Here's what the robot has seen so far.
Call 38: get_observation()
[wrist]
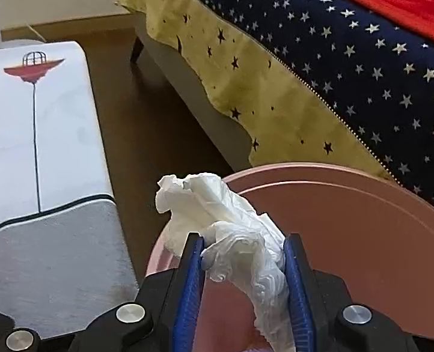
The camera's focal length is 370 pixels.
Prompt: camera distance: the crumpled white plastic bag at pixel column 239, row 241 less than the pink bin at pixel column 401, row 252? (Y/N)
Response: Y

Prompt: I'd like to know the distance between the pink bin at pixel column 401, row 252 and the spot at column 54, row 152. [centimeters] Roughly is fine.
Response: Around 31 cm

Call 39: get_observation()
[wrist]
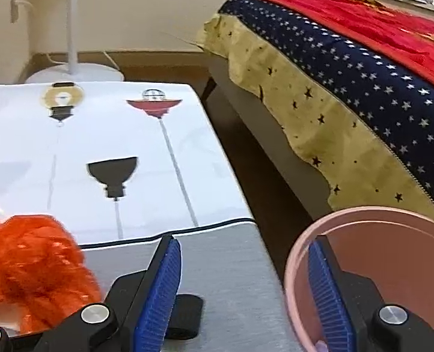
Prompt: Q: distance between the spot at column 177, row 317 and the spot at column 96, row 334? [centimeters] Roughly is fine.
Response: Around 16 cm

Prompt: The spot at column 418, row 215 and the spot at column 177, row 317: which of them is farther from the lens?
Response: The spot at column 418, row 215

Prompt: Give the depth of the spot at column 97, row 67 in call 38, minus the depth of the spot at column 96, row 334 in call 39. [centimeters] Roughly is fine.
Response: 115 cm

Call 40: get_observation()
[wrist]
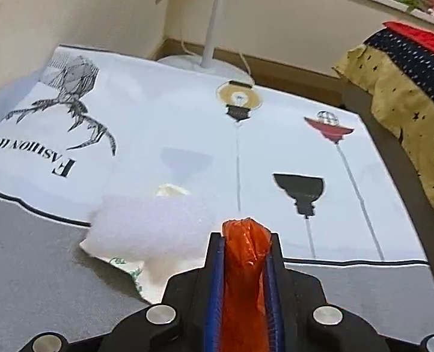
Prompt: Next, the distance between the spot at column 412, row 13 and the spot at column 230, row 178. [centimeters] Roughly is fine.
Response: Around 148 cm

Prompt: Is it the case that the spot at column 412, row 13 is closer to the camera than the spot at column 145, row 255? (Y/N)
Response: N

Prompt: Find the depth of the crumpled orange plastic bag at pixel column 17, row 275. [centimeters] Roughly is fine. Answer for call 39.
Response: Around 20 cm

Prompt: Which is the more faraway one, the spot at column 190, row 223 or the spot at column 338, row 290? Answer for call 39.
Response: The spot at column 190, row 223

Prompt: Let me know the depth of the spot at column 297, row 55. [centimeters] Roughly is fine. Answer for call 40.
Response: Around 154 cm

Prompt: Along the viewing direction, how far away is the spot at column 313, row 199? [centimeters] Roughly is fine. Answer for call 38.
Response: Around 32 cm

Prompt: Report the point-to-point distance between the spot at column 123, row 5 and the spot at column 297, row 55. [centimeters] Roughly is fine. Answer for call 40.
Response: Around 94 cm

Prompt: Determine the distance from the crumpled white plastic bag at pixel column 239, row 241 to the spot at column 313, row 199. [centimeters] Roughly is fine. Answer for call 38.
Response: Around 22 cm

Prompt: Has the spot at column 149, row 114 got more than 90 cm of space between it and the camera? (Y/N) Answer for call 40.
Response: N

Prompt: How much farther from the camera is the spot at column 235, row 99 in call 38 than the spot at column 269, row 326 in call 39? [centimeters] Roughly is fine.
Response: 29 cm

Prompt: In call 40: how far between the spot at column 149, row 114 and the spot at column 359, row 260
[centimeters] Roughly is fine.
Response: Around 29 cm

